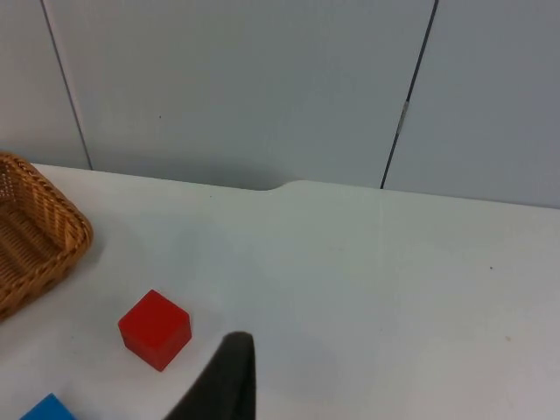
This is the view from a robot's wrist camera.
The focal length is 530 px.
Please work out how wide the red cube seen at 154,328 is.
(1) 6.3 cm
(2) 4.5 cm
1
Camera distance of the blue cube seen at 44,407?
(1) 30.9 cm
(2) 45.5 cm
2
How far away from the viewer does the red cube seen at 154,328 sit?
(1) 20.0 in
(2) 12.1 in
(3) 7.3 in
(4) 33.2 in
1
